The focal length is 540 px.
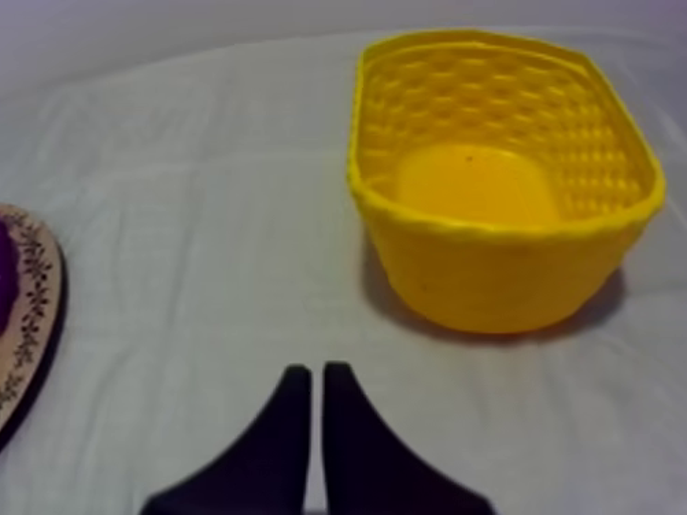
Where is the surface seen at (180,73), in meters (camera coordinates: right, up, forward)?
(-0.179, 0.203, 0.542)

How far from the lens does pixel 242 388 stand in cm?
29.0

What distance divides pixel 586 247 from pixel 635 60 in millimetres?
462

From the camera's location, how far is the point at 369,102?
1.156 ft

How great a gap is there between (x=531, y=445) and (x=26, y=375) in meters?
0.29

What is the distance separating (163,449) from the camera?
264 mm

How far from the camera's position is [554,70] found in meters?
0.36

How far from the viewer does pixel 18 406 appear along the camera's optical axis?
0.912 ft

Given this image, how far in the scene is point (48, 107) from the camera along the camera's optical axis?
1.736 ft

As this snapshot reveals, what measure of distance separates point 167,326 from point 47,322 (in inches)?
3.26

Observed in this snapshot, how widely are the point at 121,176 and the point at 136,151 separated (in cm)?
3.5

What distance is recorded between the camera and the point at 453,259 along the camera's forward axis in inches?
9.97

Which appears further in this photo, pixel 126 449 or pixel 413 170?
pixel 413 170

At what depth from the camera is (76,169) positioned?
43.9 cm

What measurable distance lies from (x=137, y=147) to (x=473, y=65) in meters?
0.30

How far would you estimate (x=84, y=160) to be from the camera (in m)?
0.44

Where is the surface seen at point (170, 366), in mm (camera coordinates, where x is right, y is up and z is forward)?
(-102, -65, 300)

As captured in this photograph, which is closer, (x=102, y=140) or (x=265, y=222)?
(x=265, y=222)

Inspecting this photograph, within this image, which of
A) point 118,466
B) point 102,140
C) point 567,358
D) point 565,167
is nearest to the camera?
point 118,466

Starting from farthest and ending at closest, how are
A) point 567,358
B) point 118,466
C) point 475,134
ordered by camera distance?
point 475,134, point 567,358, point 118,466

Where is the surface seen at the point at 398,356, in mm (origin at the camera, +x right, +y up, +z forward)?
(31, -57, 302)

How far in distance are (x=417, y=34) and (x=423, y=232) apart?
0.652ft
